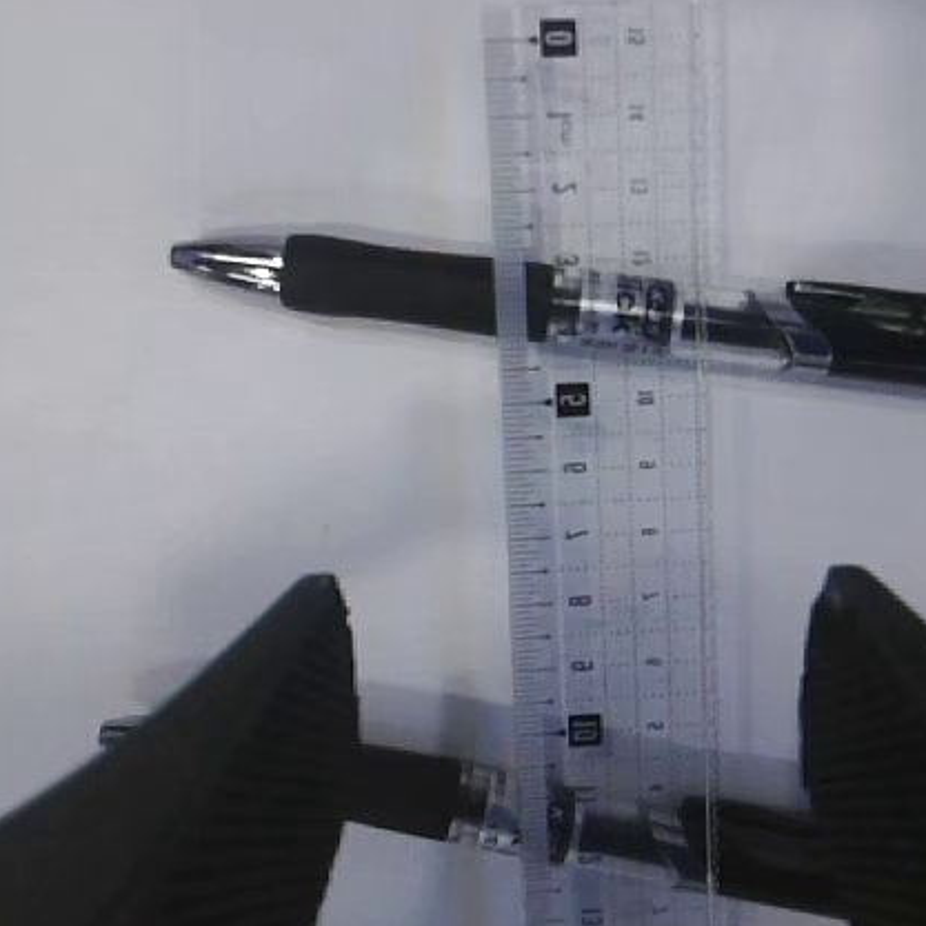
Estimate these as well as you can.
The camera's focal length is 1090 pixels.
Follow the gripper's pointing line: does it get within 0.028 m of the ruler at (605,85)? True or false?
false
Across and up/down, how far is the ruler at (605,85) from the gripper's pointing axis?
0.6 cm right and 4.7 cm up
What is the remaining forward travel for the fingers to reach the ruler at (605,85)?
5.8 cm
